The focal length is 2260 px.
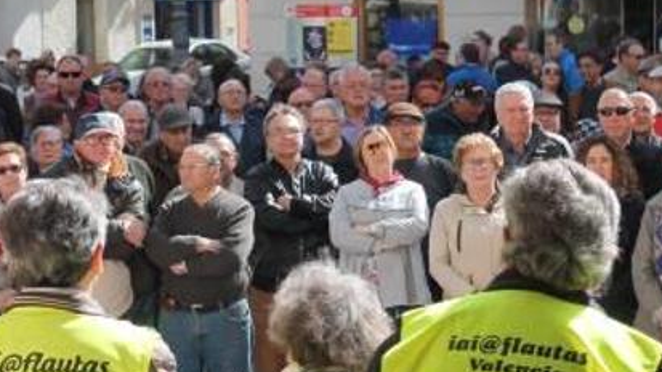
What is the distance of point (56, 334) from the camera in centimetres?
529

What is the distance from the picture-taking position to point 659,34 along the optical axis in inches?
1037

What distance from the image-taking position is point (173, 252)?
10857mm

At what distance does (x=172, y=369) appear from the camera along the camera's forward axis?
5.42 metres

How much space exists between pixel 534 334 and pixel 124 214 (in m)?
6.92

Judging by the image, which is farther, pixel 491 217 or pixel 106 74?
pixel 106 74

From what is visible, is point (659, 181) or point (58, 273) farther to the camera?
point (659, 181)

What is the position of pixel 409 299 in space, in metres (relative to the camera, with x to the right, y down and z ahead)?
(0.38, 0.55, 10.93)

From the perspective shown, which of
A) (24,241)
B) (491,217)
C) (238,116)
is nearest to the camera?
(24,241)

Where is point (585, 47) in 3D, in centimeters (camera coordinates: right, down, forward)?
(298, -162, 2641)

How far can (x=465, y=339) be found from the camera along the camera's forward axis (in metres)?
4.41

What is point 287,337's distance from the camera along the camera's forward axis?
550cm

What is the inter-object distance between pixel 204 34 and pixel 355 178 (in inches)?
1326

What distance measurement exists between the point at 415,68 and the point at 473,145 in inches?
350

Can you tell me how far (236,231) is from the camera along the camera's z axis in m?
11.0

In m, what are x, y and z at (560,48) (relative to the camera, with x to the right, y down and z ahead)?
(2.03, -1.22, 20.01)

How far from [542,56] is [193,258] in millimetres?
11131

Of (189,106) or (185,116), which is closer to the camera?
(185,116)

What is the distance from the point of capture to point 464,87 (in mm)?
13745

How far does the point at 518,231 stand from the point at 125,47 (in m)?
39.3

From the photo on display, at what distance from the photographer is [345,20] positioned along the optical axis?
27.4m

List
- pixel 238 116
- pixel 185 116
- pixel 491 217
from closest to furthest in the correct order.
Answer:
pixel 491 217 < pixel 185 116 < pixel 238 116

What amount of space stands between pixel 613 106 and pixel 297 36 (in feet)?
54.6
